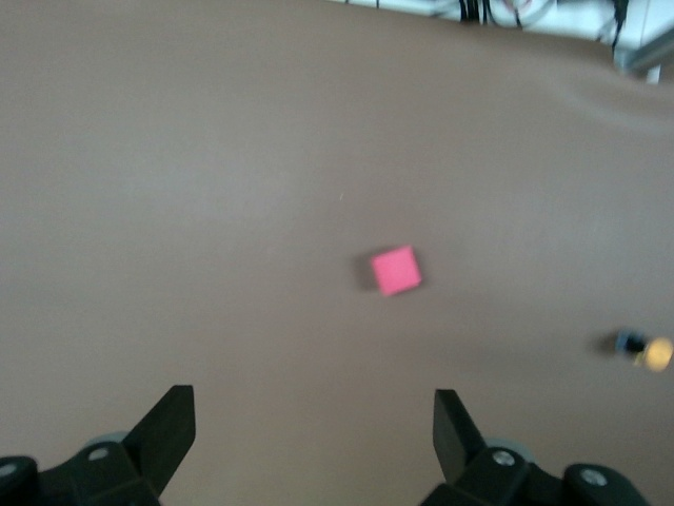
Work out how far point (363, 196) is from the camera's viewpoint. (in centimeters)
Point (363, 196) sits about 68.2cm away.
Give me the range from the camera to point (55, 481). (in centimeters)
Somewhere near 10.1cm.
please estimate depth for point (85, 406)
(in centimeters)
About 70.0cm.
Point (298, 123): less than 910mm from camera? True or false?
True
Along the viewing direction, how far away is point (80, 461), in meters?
Roughly 0.101m from the viewpoint.
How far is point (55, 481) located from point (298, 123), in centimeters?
Approximately 63.7cm.
